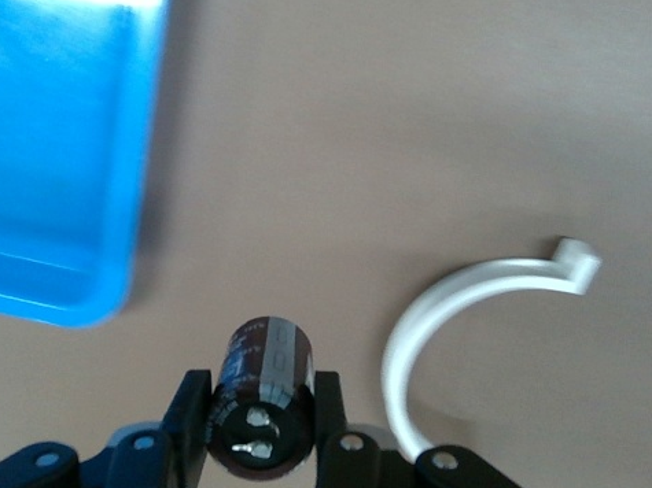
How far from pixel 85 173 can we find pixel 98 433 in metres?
0.191

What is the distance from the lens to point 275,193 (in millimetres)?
318

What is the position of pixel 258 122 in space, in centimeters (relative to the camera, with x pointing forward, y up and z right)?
(30.4, 7.0, -3.9)

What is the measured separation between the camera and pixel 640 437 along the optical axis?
38.3cm

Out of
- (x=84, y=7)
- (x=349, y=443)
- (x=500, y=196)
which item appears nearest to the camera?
(x=349, y=443)

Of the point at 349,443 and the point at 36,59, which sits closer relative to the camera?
the point at 349,443

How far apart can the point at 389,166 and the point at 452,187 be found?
0.040 metres

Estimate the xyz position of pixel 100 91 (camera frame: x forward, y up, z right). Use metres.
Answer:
(0.295, 0.088, -0.130)

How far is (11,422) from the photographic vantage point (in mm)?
372

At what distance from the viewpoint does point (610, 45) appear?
29.3cm

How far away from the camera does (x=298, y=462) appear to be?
0.466 ft

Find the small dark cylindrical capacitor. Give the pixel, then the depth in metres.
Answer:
[262,395], 0.138 metres

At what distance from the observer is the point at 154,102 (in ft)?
0.978

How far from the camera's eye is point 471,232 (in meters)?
0.329

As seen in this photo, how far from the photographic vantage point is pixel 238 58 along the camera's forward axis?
29.1 centimetres

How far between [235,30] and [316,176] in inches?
3.69

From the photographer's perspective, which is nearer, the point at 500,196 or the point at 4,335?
the point at 500,196

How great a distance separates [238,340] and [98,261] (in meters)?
0.184
